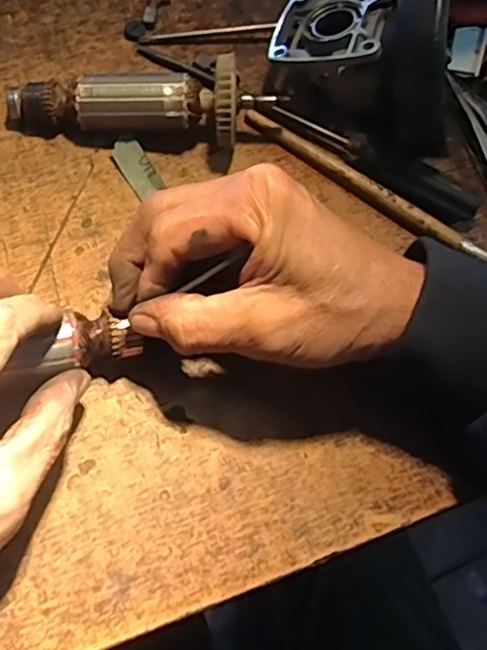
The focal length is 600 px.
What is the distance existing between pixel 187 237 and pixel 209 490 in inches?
4.59

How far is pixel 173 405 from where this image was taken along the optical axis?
294mm

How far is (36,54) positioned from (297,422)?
268mm

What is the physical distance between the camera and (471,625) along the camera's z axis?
1079mm

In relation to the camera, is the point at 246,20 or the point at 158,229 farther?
the point at 246,20

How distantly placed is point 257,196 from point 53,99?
6.16 inches

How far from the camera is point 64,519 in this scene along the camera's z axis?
0.27 meters

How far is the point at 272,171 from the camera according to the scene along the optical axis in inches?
9.19

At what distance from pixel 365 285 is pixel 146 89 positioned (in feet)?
0.53

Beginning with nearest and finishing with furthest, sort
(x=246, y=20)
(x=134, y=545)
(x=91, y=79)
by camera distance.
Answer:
(x=134, y=545) → (x=91, y=79) → (x=246, y=20)

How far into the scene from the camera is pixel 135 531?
0.28 m

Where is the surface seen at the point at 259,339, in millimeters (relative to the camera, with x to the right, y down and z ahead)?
(6, 4, 241)

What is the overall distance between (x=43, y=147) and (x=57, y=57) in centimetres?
6.9

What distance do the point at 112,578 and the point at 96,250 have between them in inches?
5.95

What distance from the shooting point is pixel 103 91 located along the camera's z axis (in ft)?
1.01

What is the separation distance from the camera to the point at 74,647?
26.0 cm

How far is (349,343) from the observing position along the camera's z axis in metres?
0.25

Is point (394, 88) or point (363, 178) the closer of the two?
point (394, 88)

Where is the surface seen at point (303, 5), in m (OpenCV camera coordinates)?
(0.037, -0.197, 0.347)

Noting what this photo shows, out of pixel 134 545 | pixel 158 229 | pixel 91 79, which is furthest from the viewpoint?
pixel 91 79

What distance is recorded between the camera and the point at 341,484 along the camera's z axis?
0.29 metres

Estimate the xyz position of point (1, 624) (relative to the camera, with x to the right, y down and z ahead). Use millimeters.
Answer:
(-98, 117, 259)
